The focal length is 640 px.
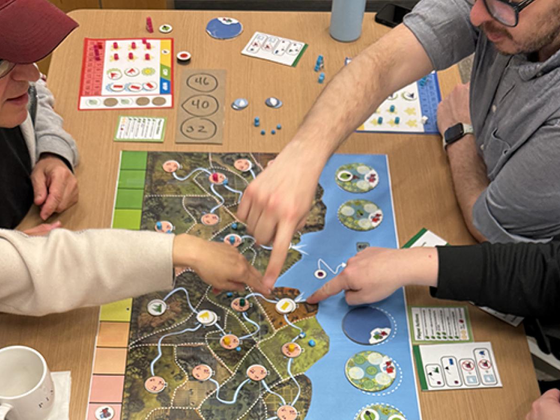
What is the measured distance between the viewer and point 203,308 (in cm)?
131

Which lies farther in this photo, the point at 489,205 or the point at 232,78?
the point at 232,78

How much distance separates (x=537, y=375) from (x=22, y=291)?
4.87ft

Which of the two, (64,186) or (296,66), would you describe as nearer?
(64,186)

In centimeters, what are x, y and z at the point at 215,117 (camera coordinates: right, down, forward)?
(-16, -23, 164)

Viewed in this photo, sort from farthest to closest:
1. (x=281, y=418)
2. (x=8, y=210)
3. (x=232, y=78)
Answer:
(x=232, y=78)
(x=8, y=210)
(x=281, y=418)

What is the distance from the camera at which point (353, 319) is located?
1322 mm

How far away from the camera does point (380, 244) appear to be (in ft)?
4.71

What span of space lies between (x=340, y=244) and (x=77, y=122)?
28.8 inches

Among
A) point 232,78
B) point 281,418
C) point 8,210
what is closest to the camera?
point 281,418

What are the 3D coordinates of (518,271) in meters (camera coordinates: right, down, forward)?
(0.47, 0.12, 1.30)

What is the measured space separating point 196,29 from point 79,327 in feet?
3.21

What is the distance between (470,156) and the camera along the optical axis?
5.10 feet

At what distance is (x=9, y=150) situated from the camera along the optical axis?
1.44 meters

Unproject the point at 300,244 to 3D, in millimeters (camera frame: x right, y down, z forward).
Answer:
(44, 77, 1424)

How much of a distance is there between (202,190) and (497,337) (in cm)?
71

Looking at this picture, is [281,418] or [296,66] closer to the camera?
[281,418]

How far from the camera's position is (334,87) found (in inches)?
59.1

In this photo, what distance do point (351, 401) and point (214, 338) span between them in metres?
0.29

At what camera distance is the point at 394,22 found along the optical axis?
1937mm

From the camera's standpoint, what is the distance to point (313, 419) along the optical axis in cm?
119

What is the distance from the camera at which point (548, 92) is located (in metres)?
1.30

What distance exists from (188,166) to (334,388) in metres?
0.63
